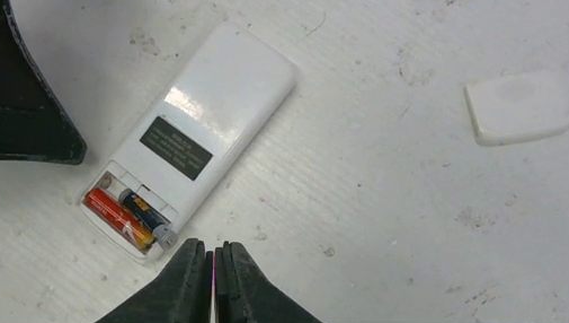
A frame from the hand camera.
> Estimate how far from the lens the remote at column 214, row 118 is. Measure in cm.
25.5 centimetres.
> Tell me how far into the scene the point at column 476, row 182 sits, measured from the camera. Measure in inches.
10.7 inches.
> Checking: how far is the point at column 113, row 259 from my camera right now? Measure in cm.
25.7 centimetres.
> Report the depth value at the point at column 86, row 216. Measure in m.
0.250 metres.
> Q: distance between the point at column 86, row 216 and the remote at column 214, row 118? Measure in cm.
8.7 centimetres.
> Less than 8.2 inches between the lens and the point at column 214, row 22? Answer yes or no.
No.
